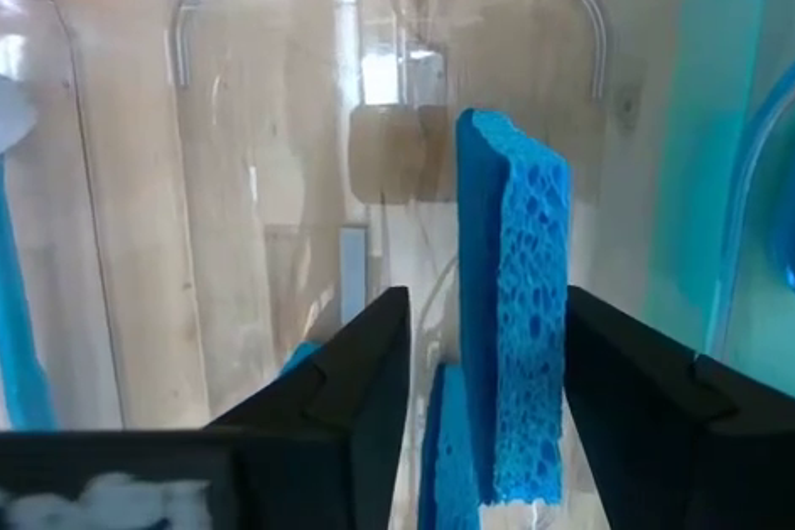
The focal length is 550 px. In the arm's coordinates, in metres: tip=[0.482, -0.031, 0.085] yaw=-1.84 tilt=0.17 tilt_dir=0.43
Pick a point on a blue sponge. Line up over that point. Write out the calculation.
Blue sponge: at (515, 311)
Where the gripper would land: (496, 316)
Gap right in the picture ≈ 0.004 m
Gap up in the picture ≈ 0.009 m
Picture right, in the arm's axes = (cos(yaw), sin(yaw)) = (cos(-1.84), sin(-1.84)) = (-0.266, -0.964)
Picture up, in the arm's axes = (-sin(yaw), cos(yaw)) = (0.964, -0.266)
Move = gap right · picture right + gap up · picture up = 0.004 · (-0.266, -0.964) + 0.009 · (0.964, -0.266) = (0.008, -0.006) m
Goal = tip + move = (0.482, -0.031) + (0.008, -0.006) = (0.490, -0.037) m
Distance to move = √(0.008² + (-0.006)²) = 0.010 m
Already lined up (within 0.02 m)? 0.010 < 0.02, so yes
